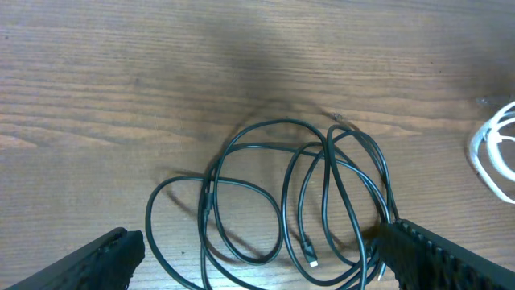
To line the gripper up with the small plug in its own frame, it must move 5.9 in down.
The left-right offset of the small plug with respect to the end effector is 2.1 in right.
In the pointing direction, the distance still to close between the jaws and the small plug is 5.1 in.
